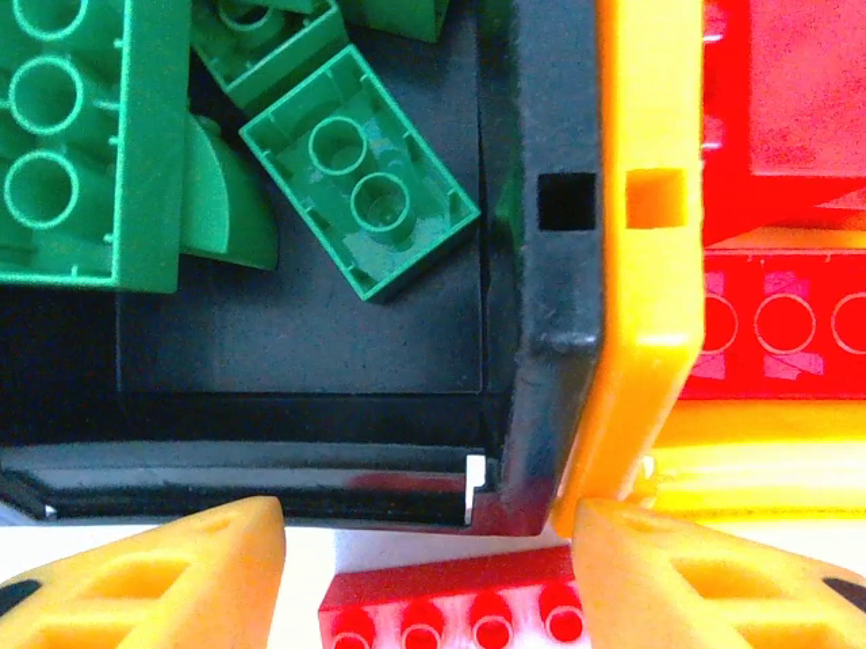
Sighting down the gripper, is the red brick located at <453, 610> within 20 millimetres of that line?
no
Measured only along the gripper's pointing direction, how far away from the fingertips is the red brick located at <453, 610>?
13 millimetres
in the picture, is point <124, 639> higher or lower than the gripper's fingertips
lower
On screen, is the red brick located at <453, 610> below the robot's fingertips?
yes
